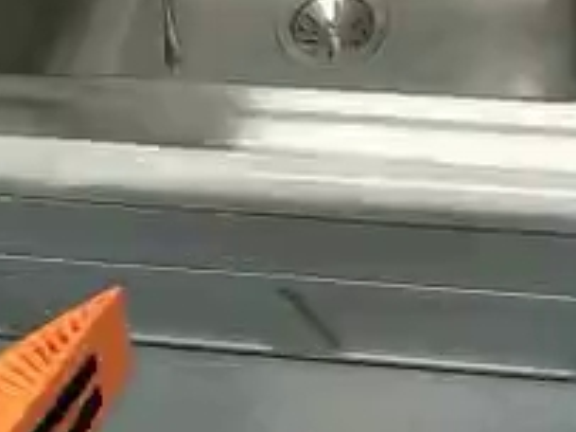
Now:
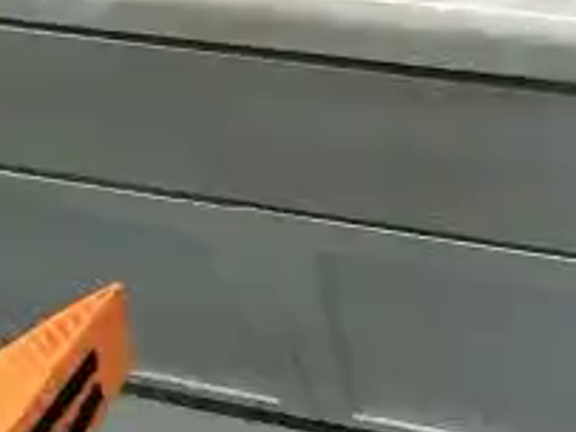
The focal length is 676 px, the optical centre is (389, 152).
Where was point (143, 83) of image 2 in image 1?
[107, 217]
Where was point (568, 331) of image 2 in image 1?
[502, 318]
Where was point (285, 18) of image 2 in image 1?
[218, 196]
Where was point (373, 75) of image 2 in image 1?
[300, 218]
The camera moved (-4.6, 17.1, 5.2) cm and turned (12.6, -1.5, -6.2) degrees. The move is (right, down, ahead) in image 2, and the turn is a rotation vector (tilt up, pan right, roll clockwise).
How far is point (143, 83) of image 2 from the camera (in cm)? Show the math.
In image 1: (107, 217)
Lens distortion: small
Without the rotation = (107, 217) rotated by (-12.6, 1.5, 6.2) degrees = (103, 339)
Disparity in y = 339 - 83 = 256 px
Pixels from centre = 339 - 152 = 187 px
Depth = (focal length × move down - pixels from centre × move ahead) / disparity = (676 × 17.1 - 187 × 5.2) / 256 = (11559.6 - 972.4) / 256 = 10587.2 / 256 = 41.4 cm
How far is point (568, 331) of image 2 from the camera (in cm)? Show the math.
In image 1: (502, 318)
Lens distortion: small
Without the rotation = (502, 318) rotated by (-12.6, 1.5, 6.2) degrees = (502, 502)
Disparity in y = 502 - 331 = 171 px
Pixels from centre = 502 - 152 = 350 px
Depth = (focal length × move down - pixels from centre × move ahead) / disparity = (676 × 17.1 - 350 × 5.2) / 171 = (11559.6 - 1820) / 171 = 9739.6 / 171 = 57.0 cm
